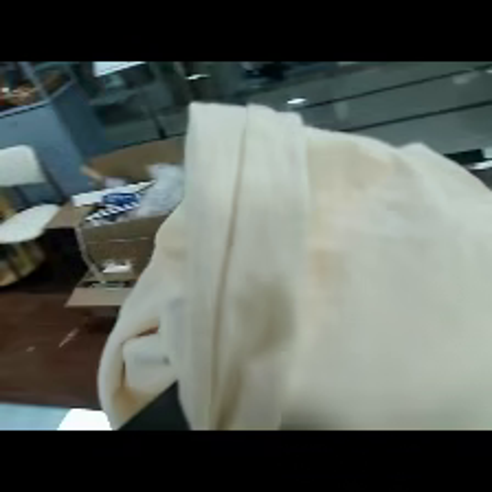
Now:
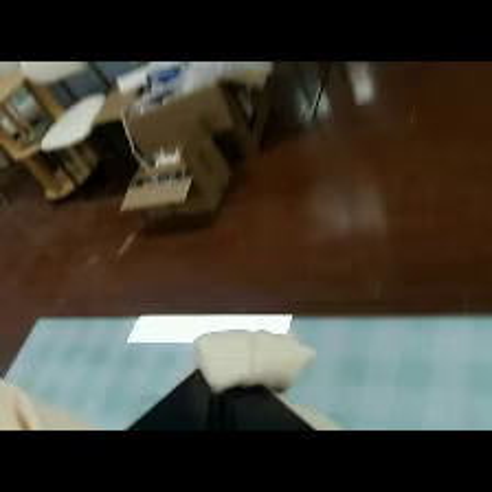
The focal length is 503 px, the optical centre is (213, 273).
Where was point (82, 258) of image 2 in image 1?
[17, 347]
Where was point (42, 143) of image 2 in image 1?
out of view
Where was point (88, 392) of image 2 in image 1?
out of view
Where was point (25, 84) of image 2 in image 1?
out of view
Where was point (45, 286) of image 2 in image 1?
out of view
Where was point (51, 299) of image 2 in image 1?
out of view
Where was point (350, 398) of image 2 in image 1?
out of view
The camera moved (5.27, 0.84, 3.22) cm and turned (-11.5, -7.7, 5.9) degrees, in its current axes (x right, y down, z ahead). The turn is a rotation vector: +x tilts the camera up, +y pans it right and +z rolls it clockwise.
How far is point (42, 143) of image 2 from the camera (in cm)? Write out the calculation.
Same point in image 1: out of view, so can't triangulate
Estimated depth ≈ 221.4 cm
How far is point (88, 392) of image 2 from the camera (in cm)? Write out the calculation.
Same point in image 1: out of view, so can't triangulate
Estimated depth ≈ 84.0 cm
